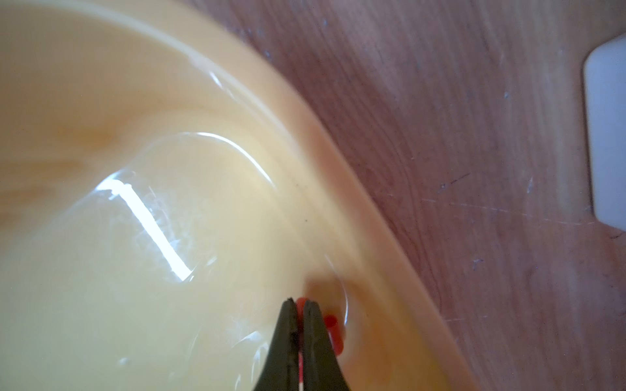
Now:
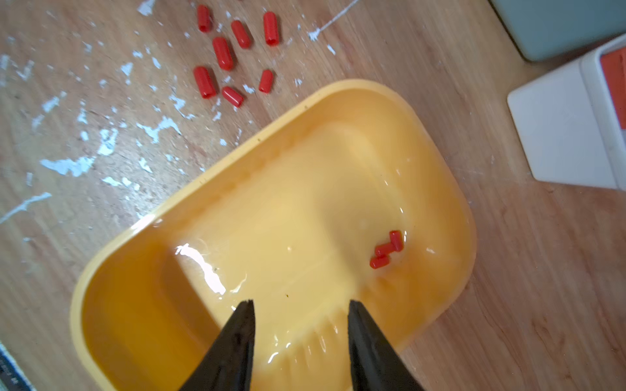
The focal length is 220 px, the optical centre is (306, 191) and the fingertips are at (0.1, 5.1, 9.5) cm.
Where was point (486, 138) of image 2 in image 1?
[526, 145]
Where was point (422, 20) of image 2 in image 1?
out of view
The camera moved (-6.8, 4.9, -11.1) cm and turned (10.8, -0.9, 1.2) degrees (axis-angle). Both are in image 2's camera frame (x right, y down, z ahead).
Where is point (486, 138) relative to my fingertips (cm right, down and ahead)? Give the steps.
In image 1: (526, 145)
Lens distortion: small
With the camera's turn undone = (526, 145) rotated by (-10.8, 0.9, -1.2) degrees = (527, 182)
Shift in y = 182 - 138 = 44 px
Pixels from centre = 182 - 191 = -9 px
Depth = (focal length * move down - pixels from centre * move ahead) / shift = (220 * 4.9 - (-9) * (-11.1)) / 44 = (1078 - 99.9) / 44 = 978.1 / 44 = 22.2 cm
Right of the camera ≈ 18.2 cm
Down from the camera ≈ -5.0 cm
From the fingertips = (right, down, depth) - fingertips = (18.2, -5.0, 22.2) - (0.1, 5.1, 9.5) = (18.1, -10.1, 12.7) cm
Would closing now pinch that exact spot? no
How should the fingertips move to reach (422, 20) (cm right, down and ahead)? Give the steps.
In image 1: out of view, so can't triangulate
Depth ≈ 21.8 cm
Right of the camera ≈ 11.6 cm
Down from the camera ≈ -15.9 cm
From the fingertips = (right, down, depth) - fingertips = (11.6, -15.9, 21.8) - (0.1, 5.1, 9.5) = (11.5, -21.0, 12.3) cm
Would closing now pinch that exact spot? no
